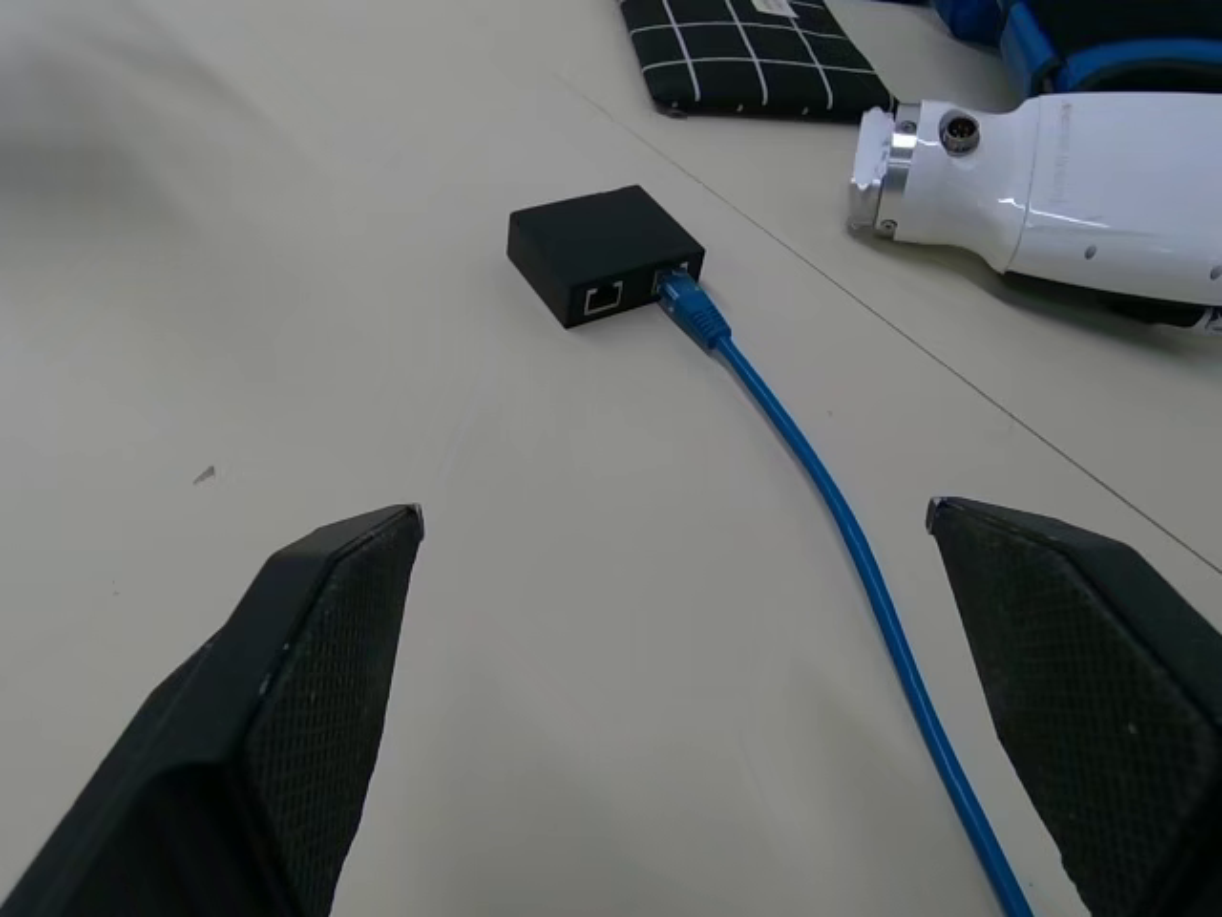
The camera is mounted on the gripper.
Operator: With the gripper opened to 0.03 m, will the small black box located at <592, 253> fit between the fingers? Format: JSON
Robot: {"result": false}
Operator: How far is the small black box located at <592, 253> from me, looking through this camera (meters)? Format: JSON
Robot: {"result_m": 0.254}
